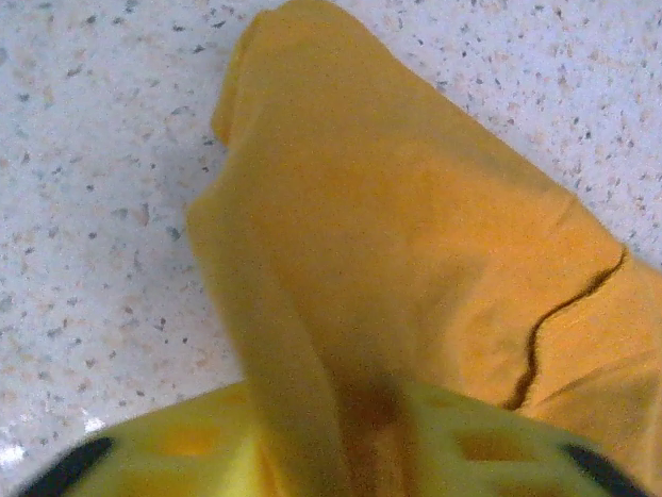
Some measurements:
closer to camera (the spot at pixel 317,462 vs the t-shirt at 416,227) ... The spot at pixel 317,462.
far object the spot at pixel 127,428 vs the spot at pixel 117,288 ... The spot at pixel 117,288.
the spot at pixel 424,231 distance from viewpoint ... 13.0 cm.
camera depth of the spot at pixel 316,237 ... 11.6 cm.
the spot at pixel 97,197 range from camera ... 11.0 cm.
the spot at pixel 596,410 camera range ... 15.9 cm.
